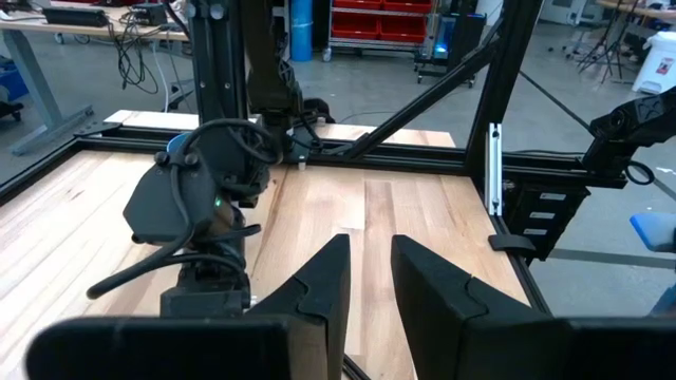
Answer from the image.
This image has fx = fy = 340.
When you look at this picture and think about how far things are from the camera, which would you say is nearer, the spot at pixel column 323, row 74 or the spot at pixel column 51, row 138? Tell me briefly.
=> The spot at pixel column 51, row 138, it seems.
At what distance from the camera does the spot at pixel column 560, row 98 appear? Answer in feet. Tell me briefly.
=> Depth: 11.4 feet.
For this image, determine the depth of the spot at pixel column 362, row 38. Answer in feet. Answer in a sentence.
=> The camera is 13.3 feet from the spot at pixel column 362, row 38.
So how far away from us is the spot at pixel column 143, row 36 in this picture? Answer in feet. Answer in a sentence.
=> I'd estimate 5.6 feet.
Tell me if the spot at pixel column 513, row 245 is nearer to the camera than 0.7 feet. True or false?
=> false
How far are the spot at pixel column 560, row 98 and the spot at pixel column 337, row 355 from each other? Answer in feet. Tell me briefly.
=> About 13.8 feet apart.
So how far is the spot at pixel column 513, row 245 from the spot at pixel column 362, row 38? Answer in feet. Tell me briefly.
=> Straight line: 13.3 feet.
